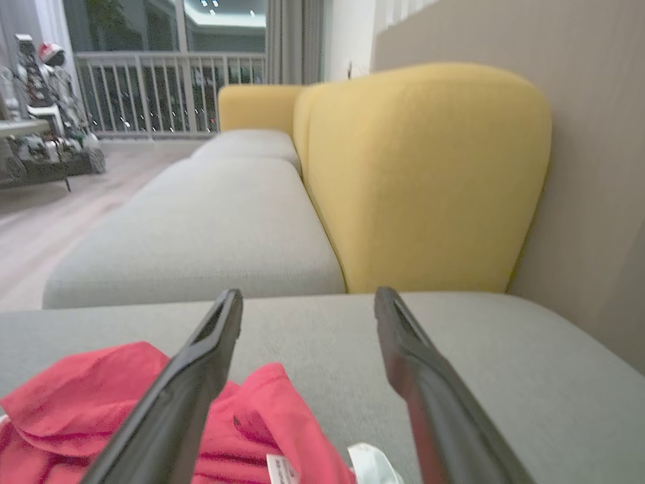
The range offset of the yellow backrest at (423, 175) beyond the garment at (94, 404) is 32.9 cm.
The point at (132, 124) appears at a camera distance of 370.1 cm.
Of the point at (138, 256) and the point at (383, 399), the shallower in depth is the point at (383, 399).
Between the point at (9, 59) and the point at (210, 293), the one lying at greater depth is the point at (9, 59).
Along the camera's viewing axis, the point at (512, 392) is 31.3 cm out.
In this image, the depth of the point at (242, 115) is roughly 271.8 cm.
